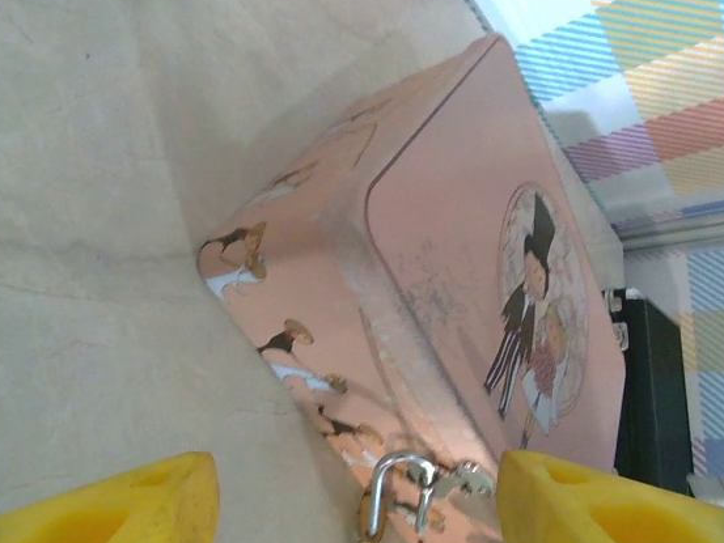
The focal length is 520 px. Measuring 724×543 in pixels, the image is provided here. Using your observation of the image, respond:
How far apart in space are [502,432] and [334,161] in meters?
0.120

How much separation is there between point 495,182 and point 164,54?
0.482 feet

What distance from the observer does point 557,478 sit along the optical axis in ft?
0.258

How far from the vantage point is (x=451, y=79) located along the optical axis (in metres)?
0.212

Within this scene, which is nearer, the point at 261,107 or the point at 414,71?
the point at 261,107

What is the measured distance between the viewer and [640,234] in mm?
786

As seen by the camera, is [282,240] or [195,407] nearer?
[282,240]

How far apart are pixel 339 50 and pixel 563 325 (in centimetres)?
19.5

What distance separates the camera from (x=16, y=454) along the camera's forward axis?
0.146 metres

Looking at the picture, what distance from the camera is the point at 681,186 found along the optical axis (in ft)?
2.262

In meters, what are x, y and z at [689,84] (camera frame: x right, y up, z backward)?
(0.337, 0.193, -0.535)

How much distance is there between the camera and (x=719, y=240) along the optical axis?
737 mm

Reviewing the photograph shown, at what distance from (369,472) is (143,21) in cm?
21.8

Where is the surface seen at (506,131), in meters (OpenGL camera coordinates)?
(0.068, 0.066, -0.245)

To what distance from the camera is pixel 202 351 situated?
0.651 feet

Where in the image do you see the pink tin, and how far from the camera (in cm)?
(465,271), 19.2 cm

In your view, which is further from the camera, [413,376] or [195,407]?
[195,407]

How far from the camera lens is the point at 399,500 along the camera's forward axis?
23.7cm
